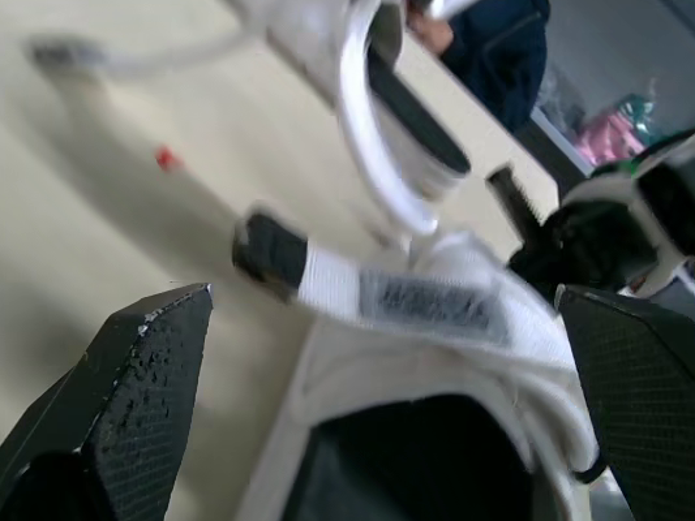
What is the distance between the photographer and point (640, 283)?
24.7cm

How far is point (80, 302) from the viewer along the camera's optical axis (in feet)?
0.510

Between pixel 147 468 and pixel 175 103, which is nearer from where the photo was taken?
pixel 147 468

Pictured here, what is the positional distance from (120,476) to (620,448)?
0.244 feet

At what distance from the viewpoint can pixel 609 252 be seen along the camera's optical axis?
24.0 cm

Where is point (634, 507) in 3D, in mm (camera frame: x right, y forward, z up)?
(44, 77, -38)

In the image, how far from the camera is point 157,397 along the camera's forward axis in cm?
7.3

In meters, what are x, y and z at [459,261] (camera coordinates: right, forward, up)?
(0.036, 0.165, 0.000)

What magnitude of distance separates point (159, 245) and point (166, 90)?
9.5 cm

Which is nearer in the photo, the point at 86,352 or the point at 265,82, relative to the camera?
the point at 86,352

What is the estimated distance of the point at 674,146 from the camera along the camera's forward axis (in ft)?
0.741

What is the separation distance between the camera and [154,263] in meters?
0.181

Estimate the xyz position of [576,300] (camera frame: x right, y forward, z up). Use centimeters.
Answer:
(4.5, 9.9, -0.8)

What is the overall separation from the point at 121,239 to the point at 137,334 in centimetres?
12.1

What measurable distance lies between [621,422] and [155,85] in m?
0.234

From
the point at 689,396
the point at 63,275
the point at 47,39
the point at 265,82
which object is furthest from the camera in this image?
the point at 265,82

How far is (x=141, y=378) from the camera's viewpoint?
0.223ft

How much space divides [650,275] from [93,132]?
255mm

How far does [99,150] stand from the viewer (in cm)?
19.3

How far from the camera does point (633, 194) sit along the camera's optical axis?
233mm

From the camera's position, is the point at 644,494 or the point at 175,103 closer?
the point at 644,494

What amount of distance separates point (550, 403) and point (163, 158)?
17.3cm

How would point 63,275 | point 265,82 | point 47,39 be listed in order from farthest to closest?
point 265,82, point 47,39, point 63,275
